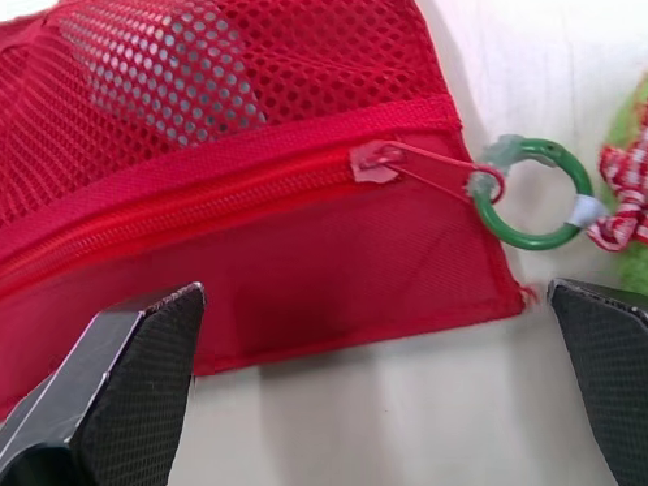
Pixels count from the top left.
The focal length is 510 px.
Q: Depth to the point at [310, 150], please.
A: 111 millimeters
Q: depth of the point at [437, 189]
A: 107 millimeters
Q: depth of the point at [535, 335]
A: 101 millimeters
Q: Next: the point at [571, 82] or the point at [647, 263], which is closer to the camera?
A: the point at [647, 263]
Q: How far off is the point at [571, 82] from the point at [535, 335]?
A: 57 millimeters
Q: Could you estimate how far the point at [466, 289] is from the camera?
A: 103 millimeters
